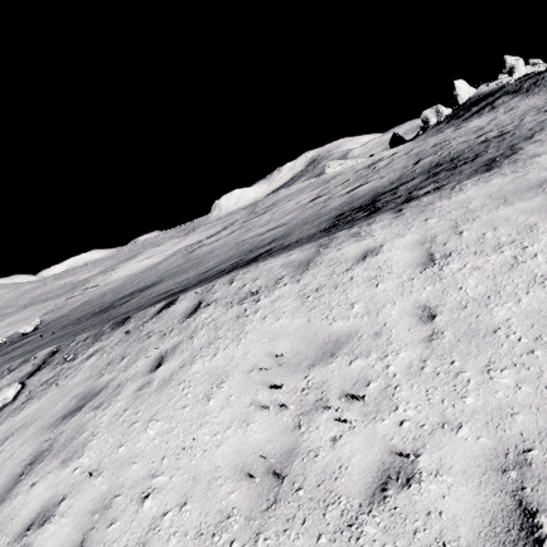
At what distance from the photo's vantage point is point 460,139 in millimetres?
19608

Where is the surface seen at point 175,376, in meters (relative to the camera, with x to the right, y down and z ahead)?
(-1.40, 1.51, 5.83)

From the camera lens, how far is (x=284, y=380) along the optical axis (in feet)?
16.3

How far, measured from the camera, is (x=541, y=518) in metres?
2.56

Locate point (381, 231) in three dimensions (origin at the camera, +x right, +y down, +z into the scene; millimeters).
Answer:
(2101, -787, 7796)

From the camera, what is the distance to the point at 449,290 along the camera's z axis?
537cm

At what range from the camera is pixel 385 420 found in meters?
3.91

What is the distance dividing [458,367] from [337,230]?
227 inches

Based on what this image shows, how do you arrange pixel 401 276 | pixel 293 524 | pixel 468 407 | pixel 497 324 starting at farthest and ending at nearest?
pixel 401 276 → pixel 497 324 → pixel 468 407 → pixel 293 524

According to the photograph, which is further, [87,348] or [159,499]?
[87,348]

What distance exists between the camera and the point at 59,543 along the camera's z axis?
4124 millimetres

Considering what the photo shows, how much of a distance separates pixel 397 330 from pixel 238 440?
2377 mm

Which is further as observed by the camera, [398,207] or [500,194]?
[398,207]

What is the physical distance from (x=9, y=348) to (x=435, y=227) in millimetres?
13973

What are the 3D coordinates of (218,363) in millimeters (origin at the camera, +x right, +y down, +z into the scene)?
(-774, 1311, 5741)

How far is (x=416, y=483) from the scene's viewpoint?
3.18m

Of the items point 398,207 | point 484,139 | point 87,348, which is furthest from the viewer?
point 484,139

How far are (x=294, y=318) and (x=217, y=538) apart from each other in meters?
3.22

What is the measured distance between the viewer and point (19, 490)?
5.27 meters

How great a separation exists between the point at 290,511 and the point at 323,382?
158cm

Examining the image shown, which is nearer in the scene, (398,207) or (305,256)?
(305,256)

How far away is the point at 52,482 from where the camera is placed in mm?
5096

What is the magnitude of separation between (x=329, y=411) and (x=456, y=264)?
308 cm
